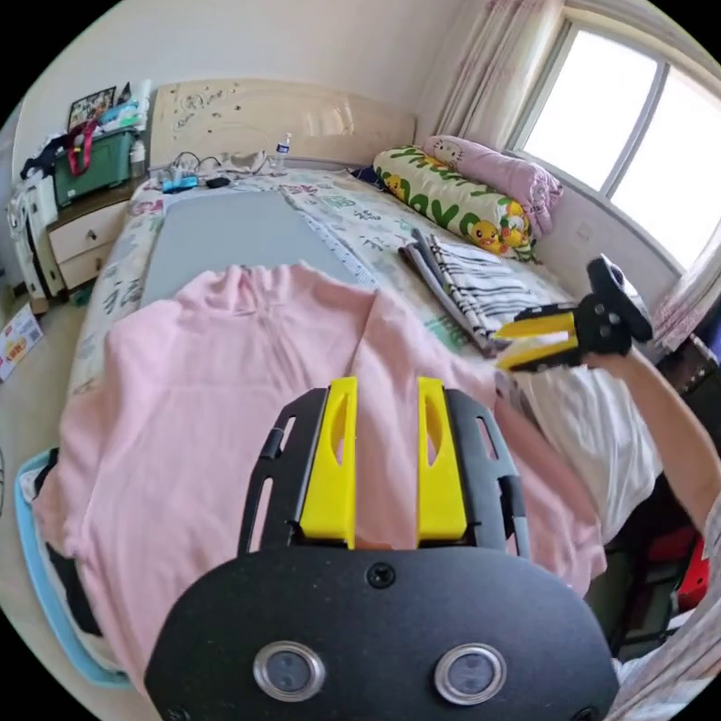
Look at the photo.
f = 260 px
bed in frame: yes
